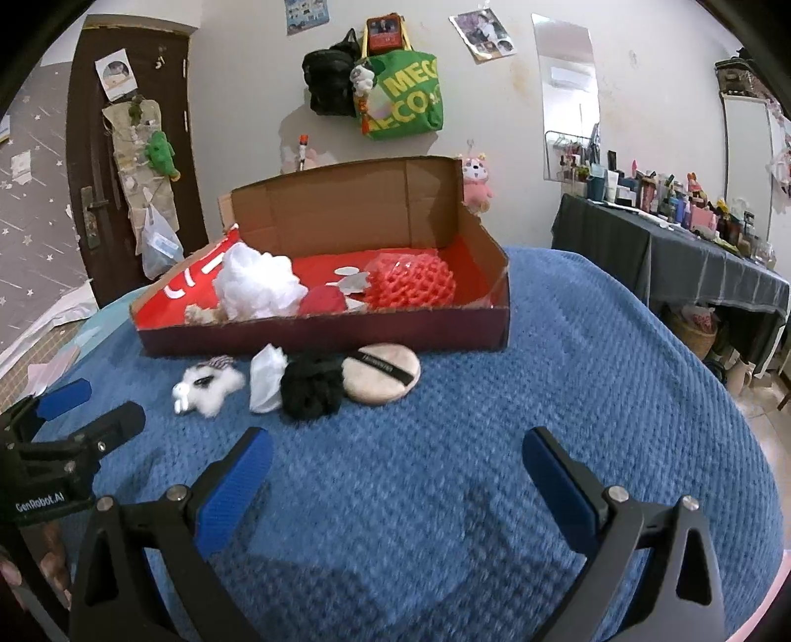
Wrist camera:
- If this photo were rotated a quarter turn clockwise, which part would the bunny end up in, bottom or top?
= top
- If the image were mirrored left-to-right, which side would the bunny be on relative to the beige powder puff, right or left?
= right
